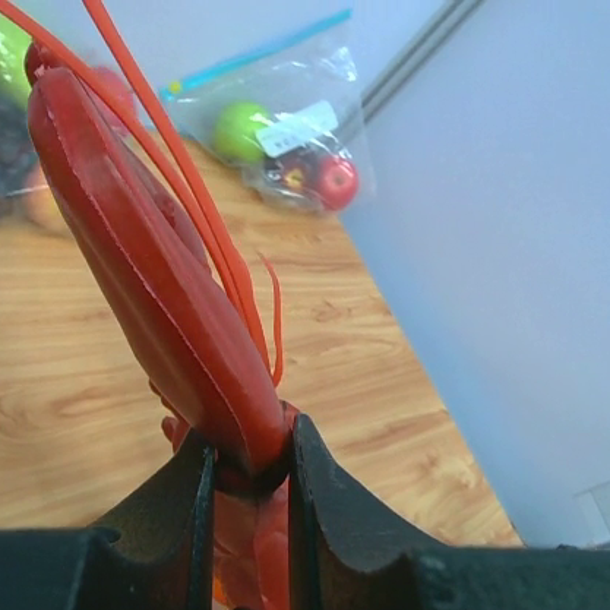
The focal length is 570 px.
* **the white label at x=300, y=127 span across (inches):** 1.8
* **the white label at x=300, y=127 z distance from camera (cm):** 74.1
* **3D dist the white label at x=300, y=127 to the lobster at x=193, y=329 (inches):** 27.6
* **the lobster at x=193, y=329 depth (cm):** 10.6
